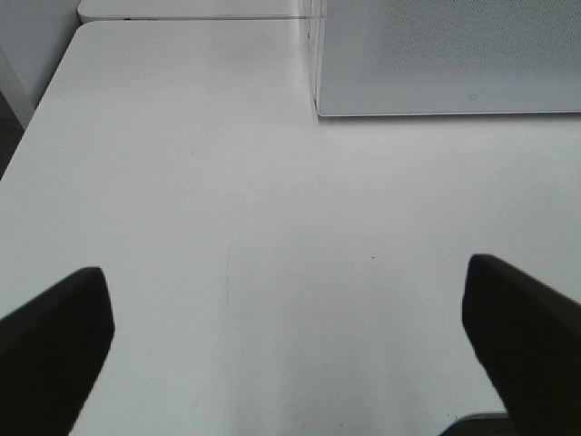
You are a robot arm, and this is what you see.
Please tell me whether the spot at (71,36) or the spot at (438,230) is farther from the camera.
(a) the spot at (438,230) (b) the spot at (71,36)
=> b
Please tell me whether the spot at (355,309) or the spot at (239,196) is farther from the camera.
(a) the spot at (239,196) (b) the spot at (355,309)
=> a
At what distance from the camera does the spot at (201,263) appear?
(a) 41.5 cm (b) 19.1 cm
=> a
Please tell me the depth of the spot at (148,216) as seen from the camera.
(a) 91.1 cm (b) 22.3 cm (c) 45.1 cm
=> c
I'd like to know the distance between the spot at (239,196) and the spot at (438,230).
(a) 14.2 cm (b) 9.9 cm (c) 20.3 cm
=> c
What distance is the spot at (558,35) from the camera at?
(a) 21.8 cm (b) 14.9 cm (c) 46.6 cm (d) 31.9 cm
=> c
